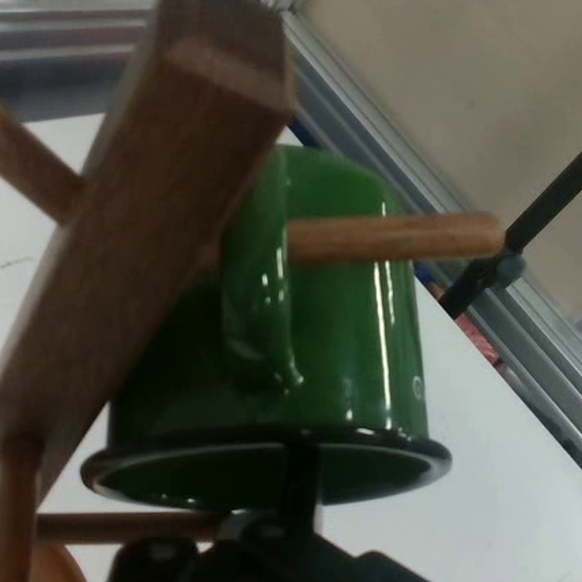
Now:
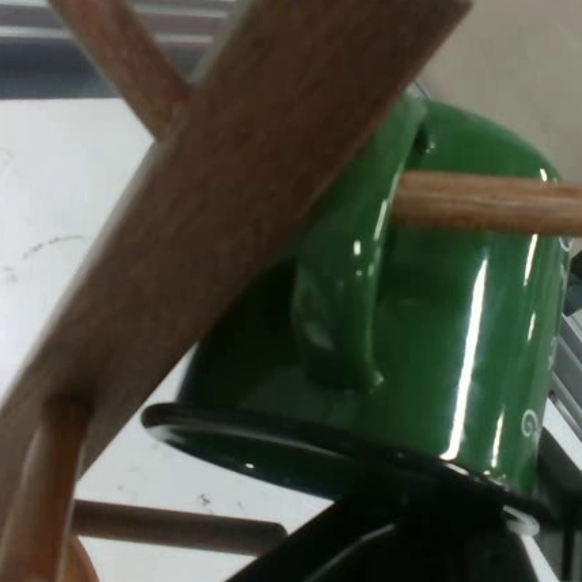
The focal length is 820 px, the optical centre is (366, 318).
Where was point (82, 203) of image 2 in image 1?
[29, 226]
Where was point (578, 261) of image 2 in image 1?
[514, 233]
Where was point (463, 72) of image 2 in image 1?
[387, 61]
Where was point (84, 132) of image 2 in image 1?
hidden
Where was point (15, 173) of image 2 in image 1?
out of view
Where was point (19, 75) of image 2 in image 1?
out of view
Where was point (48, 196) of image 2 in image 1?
out of view
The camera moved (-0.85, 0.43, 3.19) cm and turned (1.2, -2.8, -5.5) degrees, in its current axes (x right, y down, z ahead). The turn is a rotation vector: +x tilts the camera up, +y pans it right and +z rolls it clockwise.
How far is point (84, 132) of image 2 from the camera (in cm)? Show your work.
Match in image 1: hidden, so can't triangulate
Depth ≈ 51.9 cm
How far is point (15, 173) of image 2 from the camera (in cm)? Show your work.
Match in image 1: out of view, so can't triangulate
Depth ≈ 46.8 cm
